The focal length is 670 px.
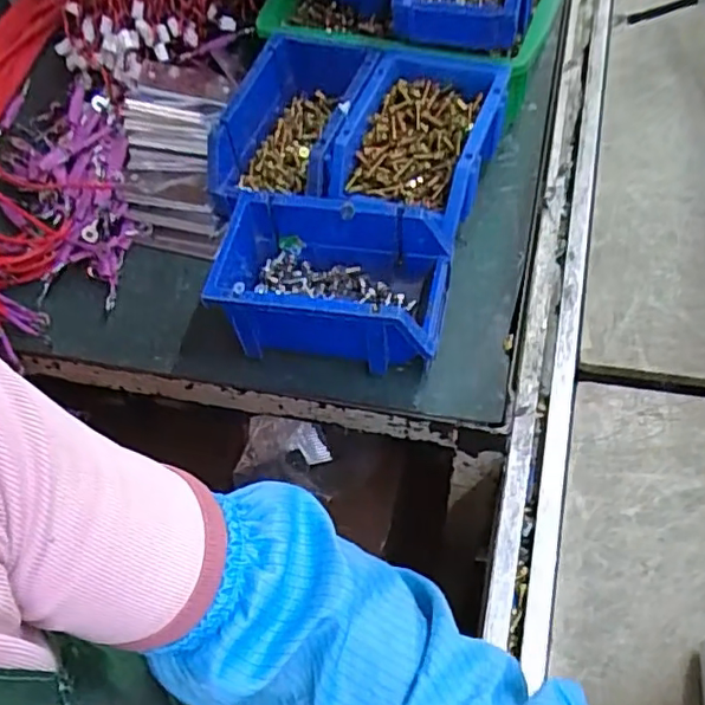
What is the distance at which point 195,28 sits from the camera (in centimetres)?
66.7

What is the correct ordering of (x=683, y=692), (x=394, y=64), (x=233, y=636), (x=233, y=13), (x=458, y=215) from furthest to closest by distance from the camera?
(x=233, y=13) > (x=394, y=64) > (x=458, y=215) > (x=683, y=692) > (x=233, y=636)

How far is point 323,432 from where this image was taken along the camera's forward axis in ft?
2.778

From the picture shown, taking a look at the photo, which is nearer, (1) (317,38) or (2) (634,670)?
(2) (634,670)

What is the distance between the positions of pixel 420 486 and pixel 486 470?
351 mm

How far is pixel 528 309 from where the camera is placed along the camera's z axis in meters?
0.551

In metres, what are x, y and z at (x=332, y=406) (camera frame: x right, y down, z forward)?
(-0.015, 0.043, 0.497)

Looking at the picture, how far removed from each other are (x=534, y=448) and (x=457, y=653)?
0.225m

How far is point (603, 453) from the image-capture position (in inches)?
18.75

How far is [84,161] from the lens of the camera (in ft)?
2.060

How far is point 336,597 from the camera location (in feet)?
0.921

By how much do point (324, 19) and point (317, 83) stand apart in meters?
0.087

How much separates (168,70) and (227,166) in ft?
0.479

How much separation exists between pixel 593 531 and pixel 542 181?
33.3 centimetres

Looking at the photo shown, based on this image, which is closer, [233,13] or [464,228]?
[464,228]

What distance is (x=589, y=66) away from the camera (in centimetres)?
73.2

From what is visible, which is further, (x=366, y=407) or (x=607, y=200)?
(x=607, y=200)

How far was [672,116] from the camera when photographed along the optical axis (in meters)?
0.685

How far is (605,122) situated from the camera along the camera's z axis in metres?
0.699

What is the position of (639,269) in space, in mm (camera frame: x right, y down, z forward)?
(238, -65, 576)

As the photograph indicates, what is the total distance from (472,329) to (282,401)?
6.31 inches

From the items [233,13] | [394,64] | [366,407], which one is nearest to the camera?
[366,407]

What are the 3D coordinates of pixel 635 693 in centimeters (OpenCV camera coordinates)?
(17.4, 20.9, 38.2)
